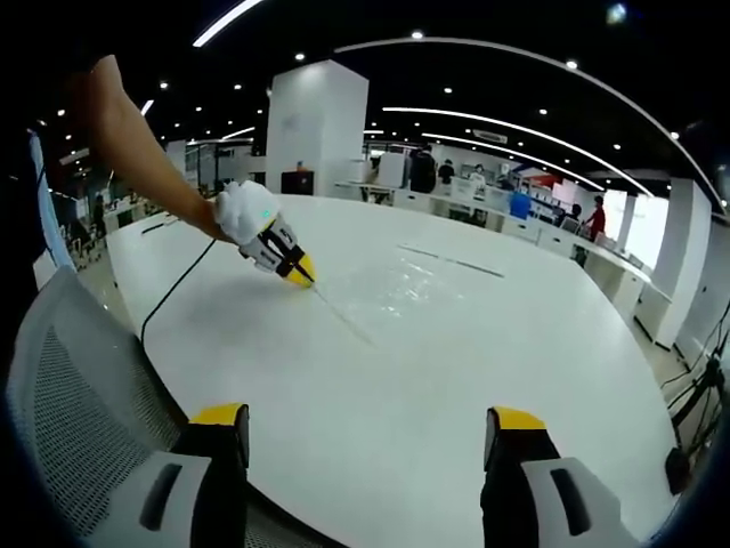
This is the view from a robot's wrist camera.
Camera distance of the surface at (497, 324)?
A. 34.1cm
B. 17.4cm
A
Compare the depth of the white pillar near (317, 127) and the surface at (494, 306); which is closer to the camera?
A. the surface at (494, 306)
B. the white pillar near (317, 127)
A
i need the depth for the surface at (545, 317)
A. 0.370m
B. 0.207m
A
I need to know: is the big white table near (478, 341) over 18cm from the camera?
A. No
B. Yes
B
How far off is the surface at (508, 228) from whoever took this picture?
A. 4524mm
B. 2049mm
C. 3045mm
B
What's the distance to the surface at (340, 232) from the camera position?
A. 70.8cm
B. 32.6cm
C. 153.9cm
A
